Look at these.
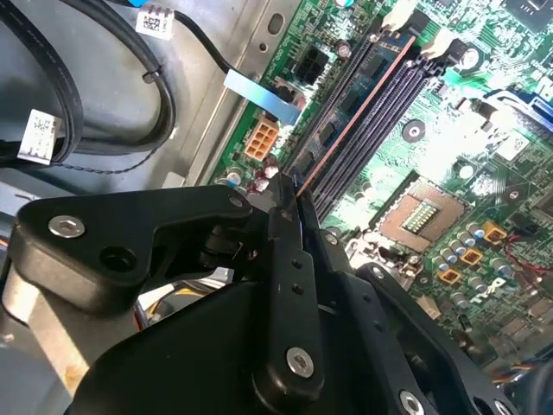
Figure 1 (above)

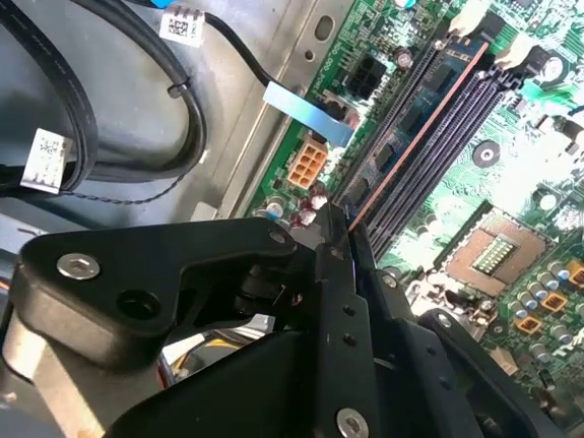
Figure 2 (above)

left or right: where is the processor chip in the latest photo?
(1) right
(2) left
1
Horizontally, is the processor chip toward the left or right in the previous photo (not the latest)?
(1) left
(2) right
2
